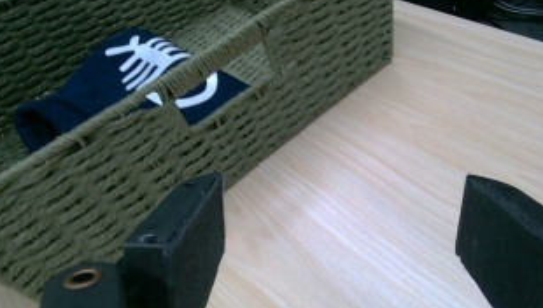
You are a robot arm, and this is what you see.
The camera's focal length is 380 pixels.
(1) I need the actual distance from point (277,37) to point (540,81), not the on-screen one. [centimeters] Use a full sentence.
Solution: The segment joining point (277,37) and point (540,81) has a length of 25.6 cm.
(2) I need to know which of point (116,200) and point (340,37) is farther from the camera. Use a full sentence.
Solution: Seen from the camera, of point (116,200) and point (340,37) the further one is point (340,37).
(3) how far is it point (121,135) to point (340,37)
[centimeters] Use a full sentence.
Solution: The real-world distance between point (121,135) and point (340,37) is approximately 20.2 cm.
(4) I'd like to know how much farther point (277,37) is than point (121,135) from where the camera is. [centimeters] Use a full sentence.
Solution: Compared with point (121,135), point (277,37) is farther from the lens by 4.5 cm.
